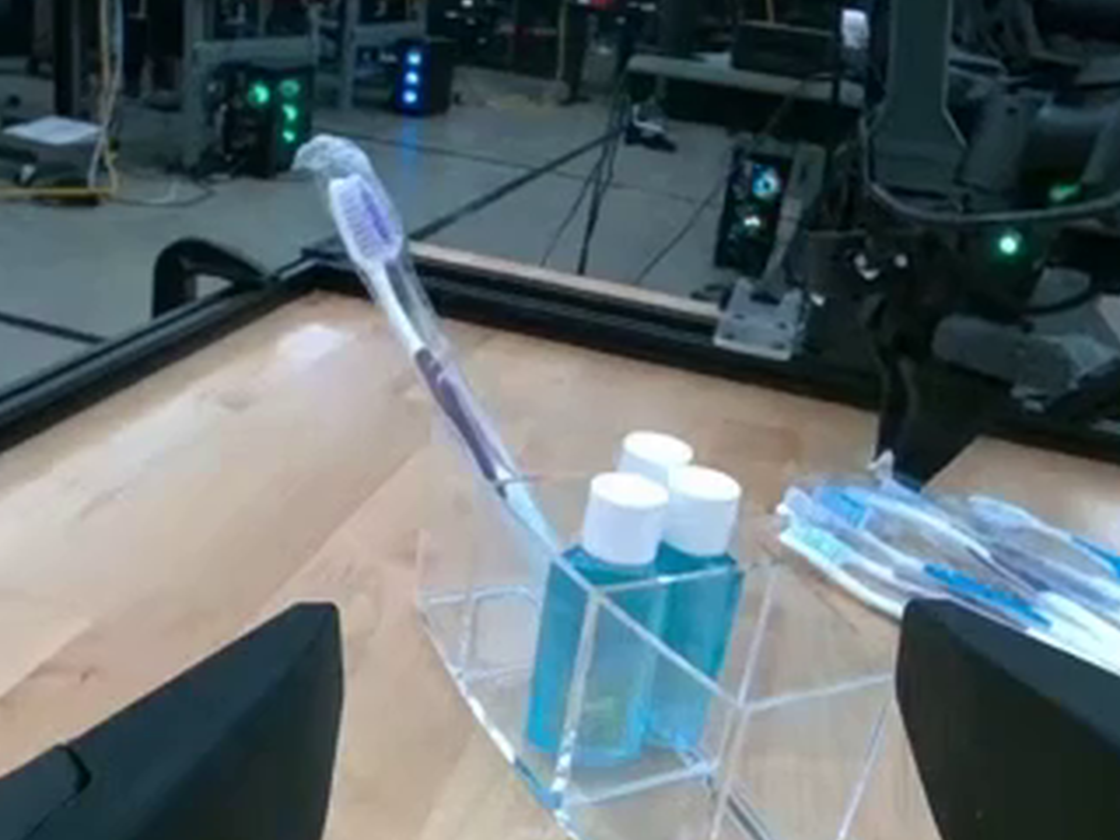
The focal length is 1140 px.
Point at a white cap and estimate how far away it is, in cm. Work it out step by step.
Location: (621, 533)
Edge pixels: (616, 565), (633, 472)
Size in pixels = sqrt((633 - 616)**2 + (565 - 472)**2) = 95 px
Actual size ~ 2.7 cm
Distance from the camera = focal length * actual size / size in pixels = 1140 * 2.7 / 95 = 32.4 cm
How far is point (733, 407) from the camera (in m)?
0.670
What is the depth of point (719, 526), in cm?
32.9
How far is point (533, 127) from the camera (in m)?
4.156
